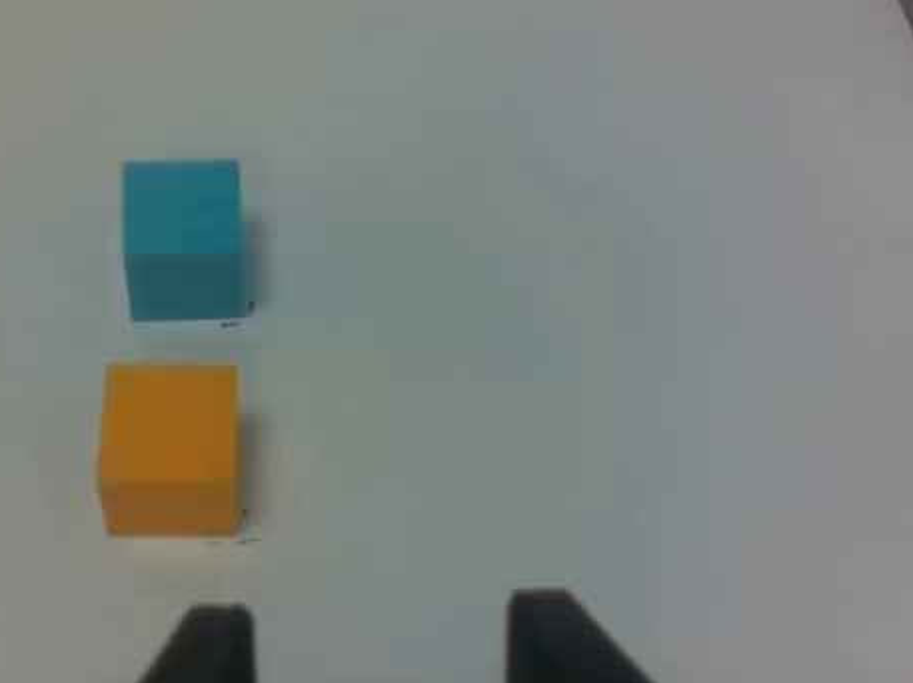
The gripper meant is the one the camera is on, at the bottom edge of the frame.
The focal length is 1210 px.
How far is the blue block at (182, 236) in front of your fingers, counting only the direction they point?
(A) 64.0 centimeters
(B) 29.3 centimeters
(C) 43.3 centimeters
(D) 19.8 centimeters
B
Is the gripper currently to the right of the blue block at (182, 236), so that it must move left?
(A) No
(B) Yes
B
